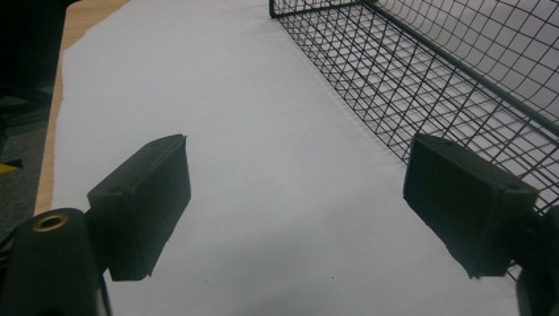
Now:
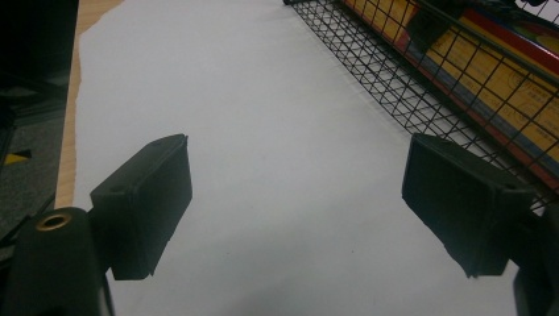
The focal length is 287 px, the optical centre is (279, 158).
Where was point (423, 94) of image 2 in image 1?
[406, 110]
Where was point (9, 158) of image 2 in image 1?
[1, 168]
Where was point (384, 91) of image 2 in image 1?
[368, 108]
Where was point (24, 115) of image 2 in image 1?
[15, 124]
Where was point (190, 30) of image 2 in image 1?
[176, 46]
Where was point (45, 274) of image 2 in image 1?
on the gripper
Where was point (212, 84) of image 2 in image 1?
[196, 102]
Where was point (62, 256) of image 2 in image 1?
on the gripper
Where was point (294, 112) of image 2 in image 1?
[277, 130]
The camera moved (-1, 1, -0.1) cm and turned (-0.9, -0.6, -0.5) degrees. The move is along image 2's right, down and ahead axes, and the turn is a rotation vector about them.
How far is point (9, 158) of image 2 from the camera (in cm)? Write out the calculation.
Same point in image 1: (1, 168)
Lens distortion: small
With the camera's turn undone = (1, 168) rotated by (0.9, 0.6, 0.5) degrees = (7, 161)
Shift in y = 161 - 158 = 3 px, too small to triangulate
Depth by eye: about 96.1 cm
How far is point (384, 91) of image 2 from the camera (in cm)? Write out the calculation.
Same point in image 1: (368, 108)
Lens distortion: small
With the camera's turn undone = (368, 108) rotated by (0.9, 0.6, 0.5) degrees = (372, 104)
Shift in y = 104 - 91 = 13 px
Pixels from centre = 104 - 158 = -54 px
Depth = (focal length * move down - pixels from centre * move ahead) / shift = (287 * 1 - (-54) * (-0.1)) / 13 = (287 - 5.4) / 13 = 281.6 / 13 = 21.7 cm
